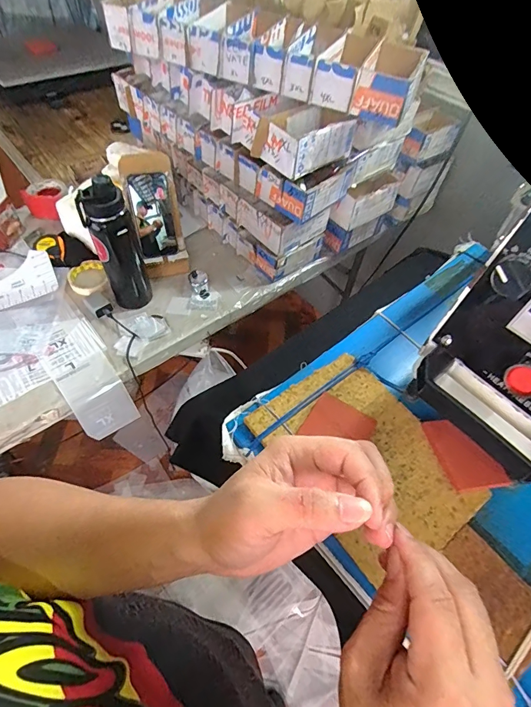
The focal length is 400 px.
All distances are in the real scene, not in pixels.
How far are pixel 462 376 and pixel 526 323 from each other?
70mm

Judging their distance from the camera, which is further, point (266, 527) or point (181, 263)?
point (181, 263)

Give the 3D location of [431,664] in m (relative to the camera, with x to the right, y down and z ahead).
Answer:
(0.074, 0.139, 0.177)

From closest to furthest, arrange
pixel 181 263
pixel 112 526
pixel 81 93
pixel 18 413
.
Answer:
1. pixel 112 526
2. pixel 18 413
3. pixel 181 263
4. pixel 81 93

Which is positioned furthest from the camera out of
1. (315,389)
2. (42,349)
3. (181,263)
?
(181,263)

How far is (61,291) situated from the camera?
2.847ft

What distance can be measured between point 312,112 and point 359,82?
4.05 inches

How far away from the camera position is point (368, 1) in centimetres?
84.2

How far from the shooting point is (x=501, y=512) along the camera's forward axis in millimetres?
462

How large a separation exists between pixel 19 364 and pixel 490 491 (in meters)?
0.80

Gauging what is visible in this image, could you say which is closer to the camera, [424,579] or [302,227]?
[424,579]

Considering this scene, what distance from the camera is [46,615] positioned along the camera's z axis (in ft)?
0.74

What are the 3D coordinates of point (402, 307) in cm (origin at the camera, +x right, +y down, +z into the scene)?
(22.4, -7.6, 64.8)

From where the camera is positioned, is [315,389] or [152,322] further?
[152,322]

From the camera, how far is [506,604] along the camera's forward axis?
398 mm

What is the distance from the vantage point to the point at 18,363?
2.499 ft

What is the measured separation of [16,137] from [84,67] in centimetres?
36.2

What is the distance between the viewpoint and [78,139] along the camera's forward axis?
4.356 feet

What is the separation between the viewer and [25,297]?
33.94 inches

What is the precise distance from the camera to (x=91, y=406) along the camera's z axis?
742 mm

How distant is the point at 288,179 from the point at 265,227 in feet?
0.40

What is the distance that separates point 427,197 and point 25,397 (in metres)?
1.04

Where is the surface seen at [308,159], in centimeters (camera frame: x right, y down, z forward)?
(7.8, -35.8, 72.9)
